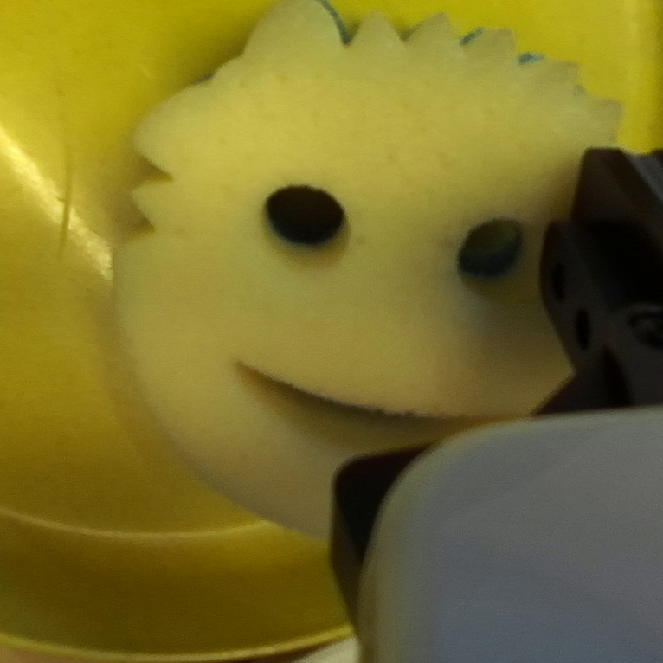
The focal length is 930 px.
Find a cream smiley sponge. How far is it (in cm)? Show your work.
Location: (337, 332)
Edges: (295, 528), (396, 30)
Apparent size = sqrt((396 - 295)^2 + (528 - 30)^2) = 508 px
Physical size: about 9.6 cm
Distance from the camera = focal length * physical size / apparent size = 930 * 9.6 / 508 = 17.6 cm
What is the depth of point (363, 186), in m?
0.164
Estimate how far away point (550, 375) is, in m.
0.166
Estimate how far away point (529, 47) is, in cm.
19.9
